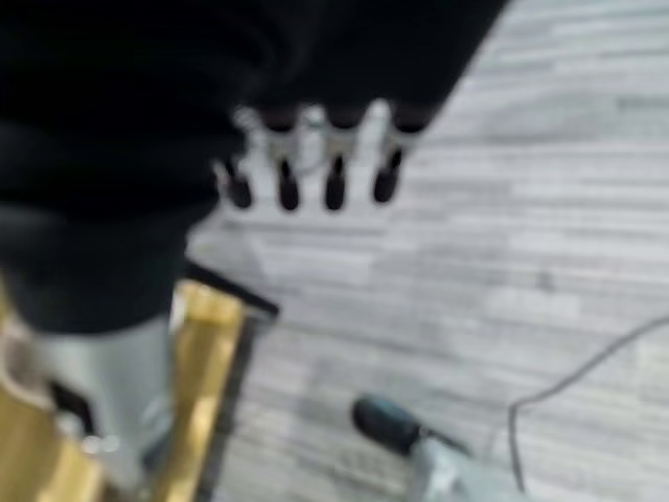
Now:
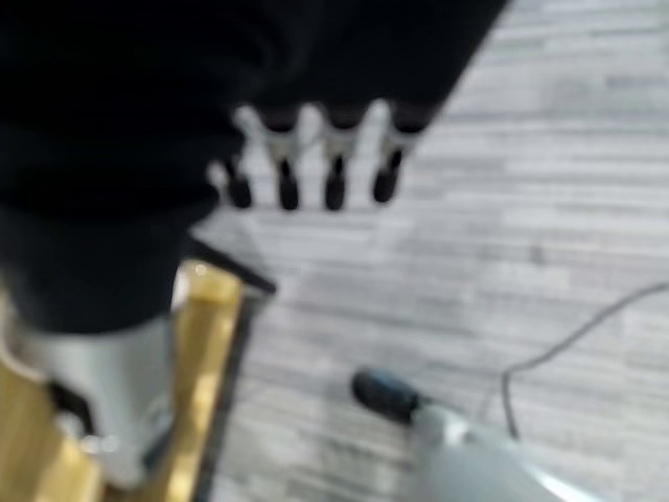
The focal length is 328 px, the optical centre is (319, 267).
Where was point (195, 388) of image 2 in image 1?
[194, 411]
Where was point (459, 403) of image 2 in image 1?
[462, 436]
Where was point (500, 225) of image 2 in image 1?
[506, 249]
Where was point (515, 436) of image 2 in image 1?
[519, 474]
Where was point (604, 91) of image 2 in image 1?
[614, 113]
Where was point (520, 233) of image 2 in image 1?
[526, 258]
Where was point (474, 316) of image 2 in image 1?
[479, 343]
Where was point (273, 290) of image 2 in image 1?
[275, 311]
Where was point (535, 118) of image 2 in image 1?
[542, 141]
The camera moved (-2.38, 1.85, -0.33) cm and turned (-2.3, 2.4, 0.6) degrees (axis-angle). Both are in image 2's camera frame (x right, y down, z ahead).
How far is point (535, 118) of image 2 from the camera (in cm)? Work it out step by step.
In image 1: (542, 141)
Lens distortion: small
Corrected for the turn = (542, 141) rotated by (2.3, -2.4, -0.6) degrees = (524, 127)
Disparity in x = 524 - 535 = -11 px
Pixels from centre = 524 - 319 = 205 px
Depth = (focal length · move right - pixels from centre · move ahead) / disparity = (328 · (-2.38) - 205 · (-0.33)) / (-11) = (-780.64 - (-67.65)) / (-11) = -712.99 / (-11) = 64.8 cm
